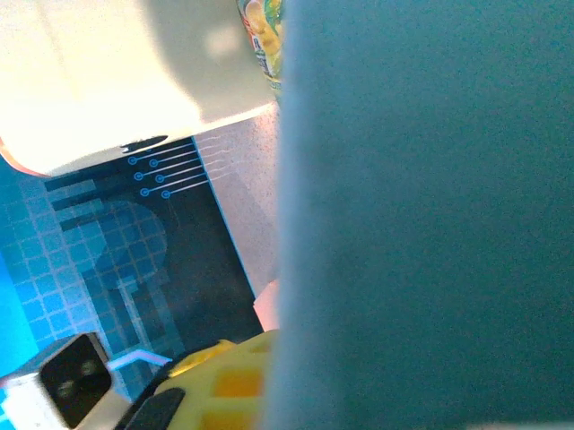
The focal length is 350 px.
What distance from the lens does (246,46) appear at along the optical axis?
0.875ft

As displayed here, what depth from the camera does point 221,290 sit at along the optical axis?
30.27 inches

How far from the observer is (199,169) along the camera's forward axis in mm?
791

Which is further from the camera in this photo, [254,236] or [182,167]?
[182,167]

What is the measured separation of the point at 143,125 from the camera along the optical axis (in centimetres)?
25.7

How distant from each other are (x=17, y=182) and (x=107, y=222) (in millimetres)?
179

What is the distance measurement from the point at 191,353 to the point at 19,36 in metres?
0.232

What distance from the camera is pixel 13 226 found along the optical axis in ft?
2.174

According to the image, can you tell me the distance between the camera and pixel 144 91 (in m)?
0.242

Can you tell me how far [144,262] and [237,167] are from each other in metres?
0.352

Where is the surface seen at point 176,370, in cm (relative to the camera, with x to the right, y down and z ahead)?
(-7.7, 10.5, 24.1)

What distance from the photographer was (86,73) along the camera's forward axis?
22.4 centimetres

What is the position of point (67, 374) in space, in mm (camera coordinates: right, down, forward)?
(-126, 90, 199)

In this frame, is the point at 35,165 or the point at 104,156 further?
the point at 104,156

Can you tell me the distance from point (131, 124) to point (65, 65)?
0.166 ft

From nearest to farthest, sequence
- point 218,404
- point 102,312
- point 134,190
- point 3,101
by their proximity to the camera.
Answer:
point 218,404
point 3,101
point 102,312
point 134,190

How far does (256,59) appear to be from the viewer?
0.892 feet

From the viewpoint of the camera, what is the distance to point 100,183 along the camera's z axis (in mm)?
720

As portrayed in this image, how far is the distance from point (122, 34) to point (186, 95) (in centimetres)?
5.4

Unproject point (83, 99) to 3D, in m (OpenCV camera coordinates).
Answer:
(-0.132, -0.077, 0.225)

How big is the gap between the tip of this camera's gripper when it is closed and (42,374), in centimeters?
17.1

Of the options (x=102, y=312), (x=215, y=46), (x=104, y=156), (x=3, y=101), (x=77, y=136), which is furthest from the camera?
(x=102, y=312)

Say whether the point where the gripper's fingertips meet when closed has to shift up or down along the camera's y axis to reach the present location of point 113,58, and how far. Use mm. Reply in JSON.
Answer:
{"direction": "up", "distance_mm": 141}

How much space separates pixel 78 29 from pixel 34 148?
81 mm

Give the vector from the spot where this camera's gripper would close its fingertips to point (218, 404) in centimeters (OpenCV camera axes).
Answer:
(-1.3, -0.3, -3.3)

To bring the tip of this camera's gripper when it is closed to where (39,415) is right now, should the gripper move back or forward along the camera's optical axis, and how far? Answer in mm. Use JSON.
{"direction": "forward", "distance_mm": 97}

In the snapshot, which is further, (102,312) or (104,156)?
(102,312)
